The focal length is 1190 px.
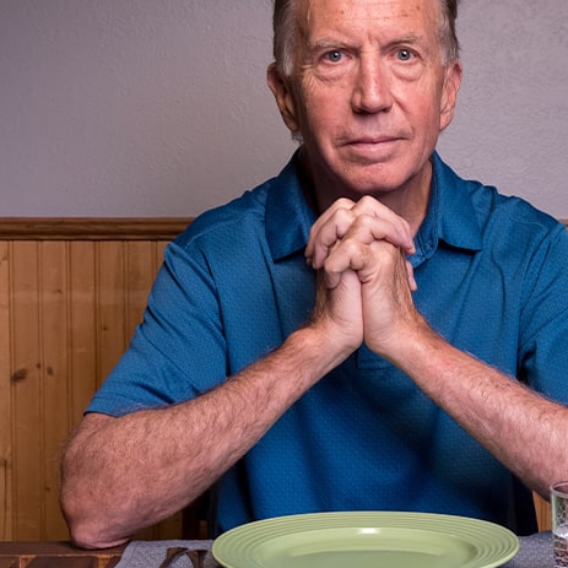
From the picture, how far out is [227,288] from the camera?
1.68m

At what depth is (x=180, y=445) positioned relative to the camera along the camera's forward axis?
1.39m

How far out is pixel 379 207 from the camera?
1.52 metres

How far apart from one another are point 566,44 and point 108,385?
1518mm

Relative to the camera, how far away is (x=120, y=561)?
1221 millimetres

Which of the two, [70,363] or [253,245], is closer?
[253,245]

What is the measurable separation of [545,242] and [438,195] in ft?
0.56

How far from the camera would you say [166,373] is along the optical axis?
5.09 ft

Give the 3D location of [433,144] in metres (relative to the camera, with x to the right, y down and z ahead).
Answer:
(0.22, -0.20, 1.70)

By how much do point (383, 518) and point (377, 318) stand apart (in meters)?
0.28

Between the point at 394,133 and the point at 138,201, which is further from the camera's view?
the point at 138,201

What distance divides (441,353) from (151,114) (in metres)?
1.38

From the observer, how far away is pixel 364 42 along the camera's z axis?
164 centimetres

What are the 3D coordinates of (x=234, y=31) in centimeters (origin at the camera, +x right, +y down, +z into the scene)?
(-11, -55, 260)

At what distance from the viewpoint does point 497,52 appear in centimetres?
259

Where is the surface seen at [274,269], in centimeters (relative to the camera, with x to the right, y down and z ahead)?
(-1, -2, 170)

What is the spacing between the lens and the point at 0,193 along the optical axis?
267 cm

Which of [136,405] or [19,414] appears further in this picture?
[19,414]

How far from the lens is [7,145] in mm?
2660

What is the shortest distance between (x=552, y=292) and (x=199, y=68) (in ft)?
4.03

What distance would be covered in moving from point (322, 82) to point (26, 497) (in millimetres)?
1469
